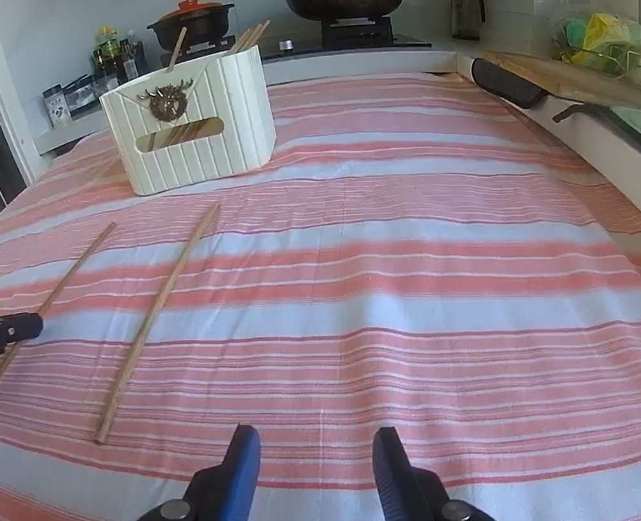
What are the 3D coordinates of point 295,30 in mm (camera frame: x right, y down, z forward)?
(-81, -807, 1181)

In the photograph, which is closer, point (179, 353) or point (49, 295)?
point (179, 353)

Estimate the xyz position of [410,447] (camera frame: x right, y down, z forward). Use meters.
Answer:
(0.037, 0.075, 0.142)

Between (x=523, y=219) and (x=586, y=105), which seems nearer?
(x=523, y=219)

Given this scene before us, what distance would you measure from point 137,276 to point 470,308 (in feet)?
0.762

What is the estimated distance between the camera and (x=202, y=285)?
24.8 centimetres

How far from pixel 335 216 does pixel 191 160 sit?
180 mm

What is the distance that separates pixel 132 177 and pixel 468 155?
1.158 feet

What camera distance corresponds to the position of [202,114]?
0.351 m

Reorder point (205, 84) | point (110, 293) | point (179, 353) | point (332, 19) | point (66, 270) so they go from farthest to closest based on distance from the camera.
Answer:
point (332, 19)
point (205, 84)
point (66, 270)
point (110, 293)
point (179, 353)

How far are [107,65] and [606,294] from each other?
141.8 cm

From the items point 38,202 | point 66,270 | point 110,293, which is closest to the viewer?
point 110,293

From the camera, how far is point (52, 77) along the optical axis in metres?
0.848

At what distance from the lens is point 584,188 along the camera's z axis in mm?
306

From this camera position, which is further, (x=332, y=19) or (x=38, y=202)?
(x=332, y=19)

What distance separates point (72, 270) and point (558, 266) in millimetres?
384

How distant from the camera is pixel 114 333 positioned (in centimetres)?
22.3

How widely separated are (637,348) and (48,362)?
0.364 m

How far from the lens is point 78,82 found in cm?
85.4

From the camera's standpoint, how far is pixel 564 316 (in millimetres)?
189

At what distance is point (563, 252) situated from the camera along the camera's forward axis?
0.233m

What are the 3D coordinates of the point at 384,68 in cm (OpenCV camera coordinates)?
(13.2, -40.8, 74.3)

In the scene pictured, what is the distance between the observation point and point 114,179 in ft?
1.512
